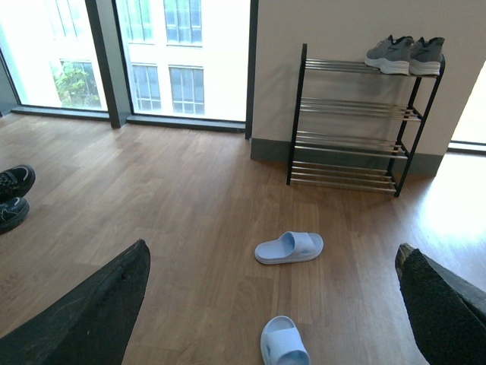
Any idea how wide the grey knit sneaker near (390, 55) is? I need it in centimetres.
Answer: approximately 14.5 cm
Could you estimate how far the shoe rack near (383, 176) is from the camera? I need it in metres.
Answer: approximately 1.285 m
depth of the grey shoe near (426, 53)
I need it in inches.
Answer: approximately 37.8 in
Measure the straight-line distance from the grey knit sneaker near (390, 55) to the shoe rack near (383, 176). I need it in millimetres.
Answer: approximately 500 mm
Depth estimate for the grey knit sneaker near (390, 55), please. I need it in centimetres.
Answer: approximately 99.7 cm
